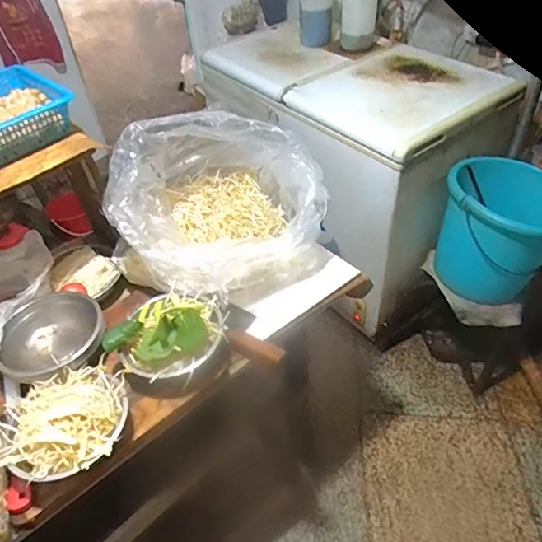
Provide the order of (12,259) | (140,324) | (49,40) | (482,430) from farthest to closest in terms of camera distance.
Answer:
(49,40), (482,430), (12,259), (140,324)

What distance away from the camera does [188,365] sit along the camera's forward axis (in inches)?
31.17

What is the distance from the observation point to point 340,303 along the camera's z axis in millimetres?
1730

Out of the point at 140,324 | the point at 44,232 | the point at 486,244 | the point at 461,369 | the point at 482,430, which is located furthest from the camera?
the point at 44,232

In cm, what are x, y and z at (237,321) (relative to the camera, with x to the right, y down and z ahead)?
(-6.4, 9.8, 92.0)

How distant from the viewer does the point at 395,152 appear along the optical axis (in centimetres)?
122.3

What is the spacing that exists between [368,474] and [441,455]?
0.240m

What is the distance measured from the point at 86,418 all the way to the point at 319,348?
109.4cm

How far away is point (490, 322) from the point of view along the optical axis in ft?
4.673

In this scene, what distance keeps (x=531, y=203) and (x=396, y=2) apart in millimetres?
964

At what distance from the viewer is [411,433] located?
5.020ft

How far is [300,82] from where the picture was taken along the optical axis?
1526 mm

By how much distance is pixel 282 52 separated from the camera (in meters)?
1.737

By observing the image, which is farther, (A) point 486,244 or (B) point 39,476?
(A) point 486,244

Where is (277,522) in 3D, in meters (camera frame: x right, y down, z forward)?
(0.017, 0.673, 1.276)

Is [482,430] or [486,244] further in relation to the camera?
[482,430]

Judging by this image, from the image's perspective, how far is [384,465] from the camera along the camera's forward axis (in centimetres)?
145.7

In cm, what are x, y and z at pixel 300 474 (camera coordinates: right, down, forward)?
(7.8, 54.6, 127.6)

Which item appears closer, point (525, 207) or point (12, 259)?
point (12, 259)

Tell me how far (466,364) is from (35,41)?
207.3 centimetres

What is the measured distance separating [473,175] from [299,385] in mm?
787

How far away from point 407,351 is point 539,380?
1.449 feet

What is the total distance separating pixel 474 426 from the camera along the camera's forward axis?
5.044ft
